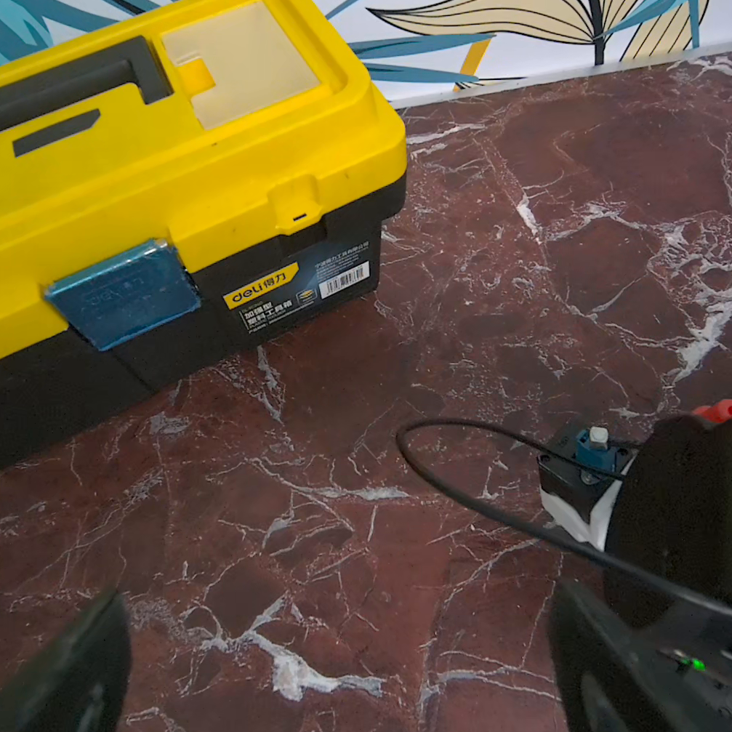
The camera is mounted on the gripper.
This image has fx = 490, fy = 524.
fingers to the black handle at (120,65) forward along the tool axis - 26.9 centimetres.
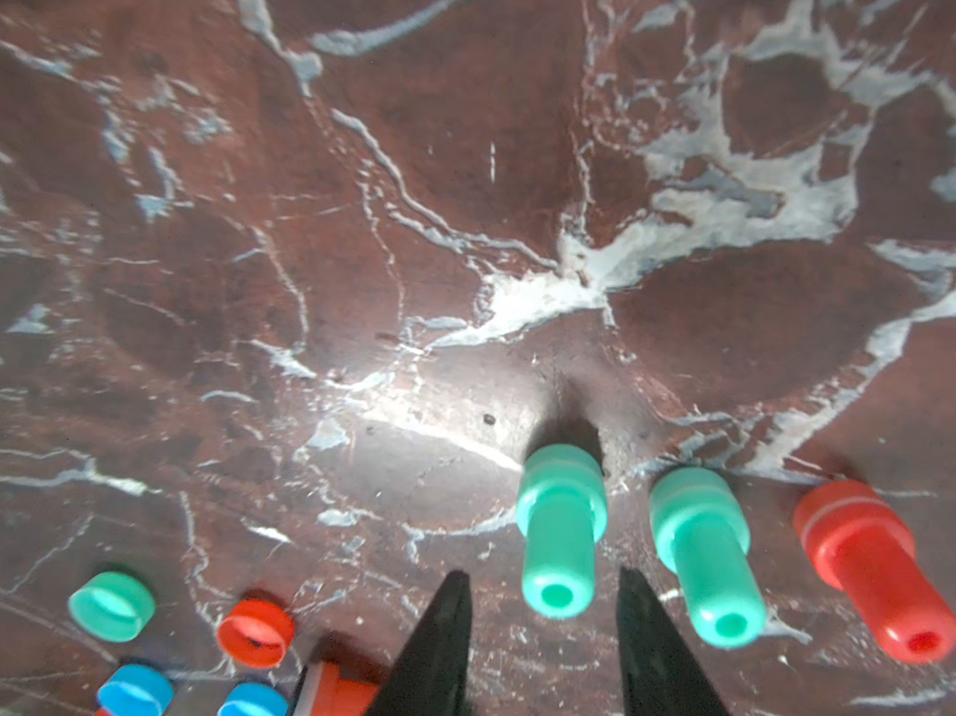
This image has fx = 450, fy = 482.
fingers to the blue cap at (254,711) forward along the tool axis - 4.0 centimetres.
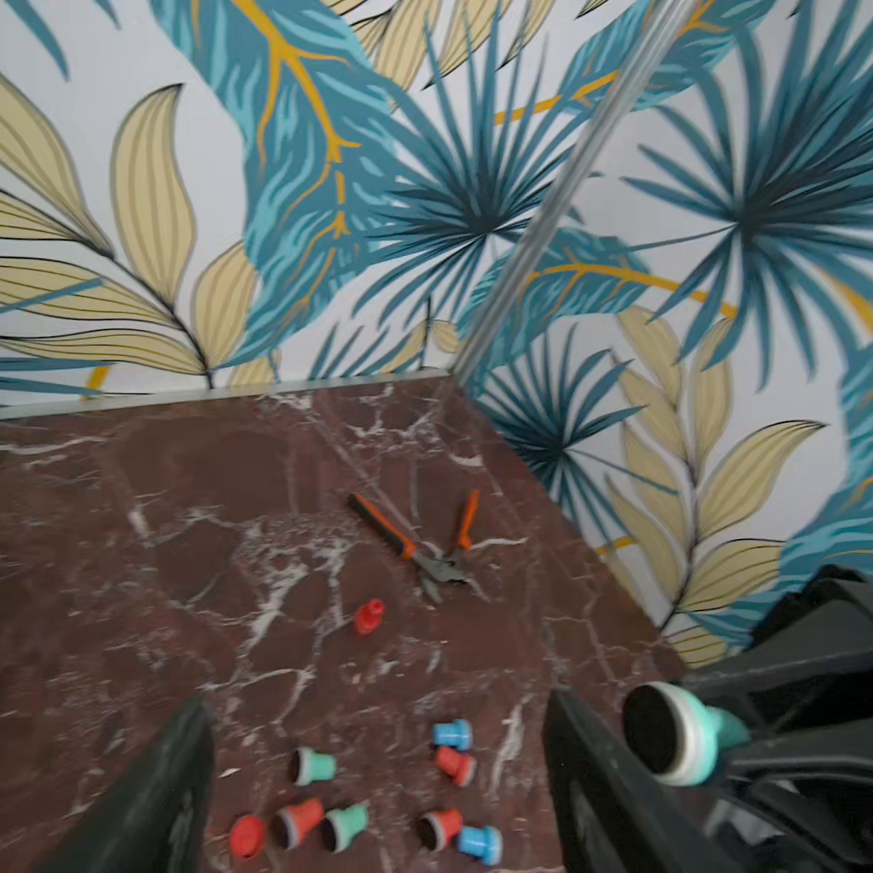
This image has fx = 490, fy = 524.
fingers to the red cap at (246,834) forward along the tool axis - 14.8 centimetres.
